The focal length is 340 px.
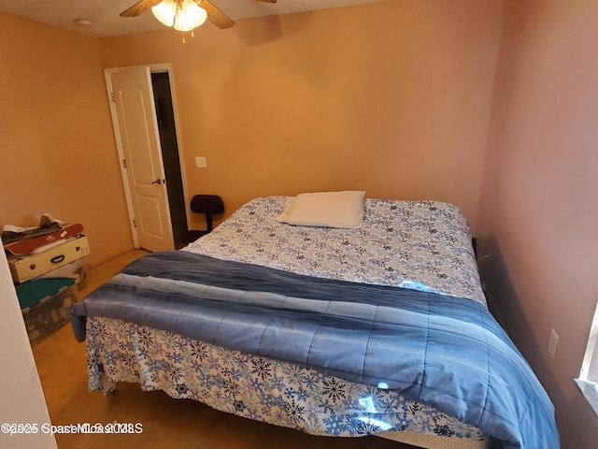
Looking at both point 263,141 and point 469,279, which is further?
point 263,141

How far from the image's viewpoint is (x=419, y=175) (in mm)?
2879

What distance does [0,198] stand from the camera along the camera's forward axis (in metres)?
2.64

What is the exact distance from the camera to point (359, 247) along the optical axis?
7.31 ft

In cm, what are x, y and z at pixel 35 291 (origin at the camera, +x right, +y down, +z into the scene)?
(-187, 47, 238)

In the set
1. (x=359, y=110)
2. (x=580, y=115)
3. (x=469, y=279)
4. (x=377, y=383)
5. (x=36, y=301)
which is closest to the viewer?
(x=377, y=383)

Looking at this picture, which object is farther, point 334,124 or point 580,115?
point 334,124

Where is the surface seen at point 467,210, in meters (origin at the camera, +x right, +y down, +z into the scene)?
(1.43, -0.12, 2.87)

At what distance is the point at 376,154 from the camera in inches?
115

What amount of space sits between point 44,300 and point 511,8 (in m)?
3.83

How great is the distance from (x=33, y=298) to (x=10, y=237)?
566 millimetres

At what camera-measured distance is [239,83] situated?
3.09m

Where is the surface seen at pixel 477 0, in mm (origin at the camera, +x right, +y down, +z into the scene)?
(1290, -1614, 2432)

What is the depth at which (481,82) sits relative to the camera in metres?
2.58

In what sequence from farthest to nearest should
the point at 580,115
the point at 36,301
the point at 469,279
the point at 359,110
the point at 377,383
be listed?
1. the point at 359,110
2. the point at 36,301
3. the point at 469,279
4. the point at 580,115
5. the point at 377,383

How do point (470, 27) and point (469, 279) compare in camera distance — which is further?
point (470, 27)

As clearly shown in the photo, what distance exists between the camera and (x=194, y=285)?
165 centimetres

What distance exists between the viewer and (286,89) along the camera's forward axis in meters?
2.99

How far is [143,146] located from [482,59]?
3.10m

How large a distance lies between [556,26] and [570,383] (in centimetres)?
167

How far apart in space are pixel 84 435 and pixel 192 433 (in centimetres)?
52

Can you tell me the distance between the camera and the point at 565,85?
61.2 inches

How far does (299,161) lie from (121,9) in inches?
72.5
